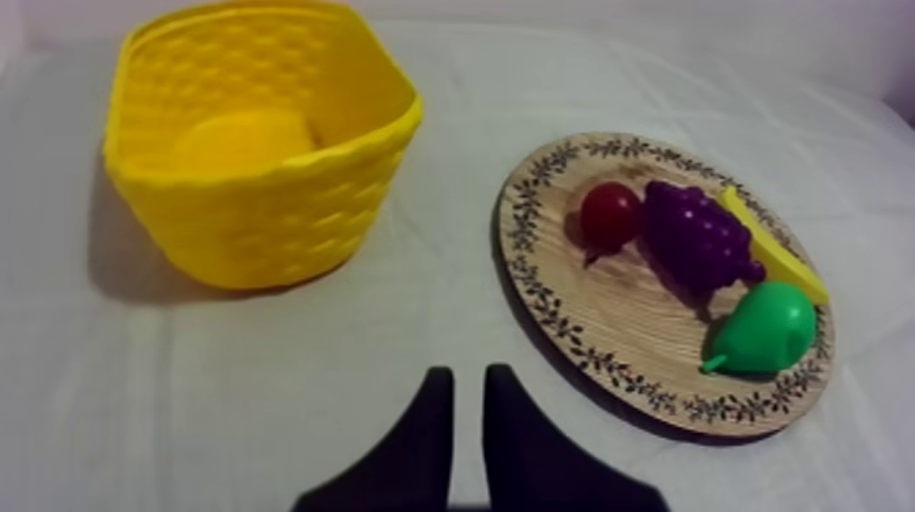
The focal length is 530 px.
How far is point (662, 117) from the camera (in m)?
0.582
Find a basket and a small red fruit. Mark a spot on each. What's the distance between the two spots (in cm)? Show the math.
Basket: pixel (264, 116), depth ≈ 44.3 cm
Small red fruit: pixel (612, 207), depth ≈ 38.6 cm
Difference across the image ≈ 30.5 cm
Depth difference = 44.3 - 38.6 = 5.7 cm
Straight-line distance = sqrt(difference across the image^2 + depth difference^2) = sqrt(30.5^2 + 5.7^2) = 31.0 cm
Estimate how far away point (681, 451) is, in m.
0.304
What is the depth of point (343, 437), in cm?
27.7
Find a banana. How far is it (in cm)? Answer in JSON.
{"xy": [764, 245], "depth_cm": 39.7}
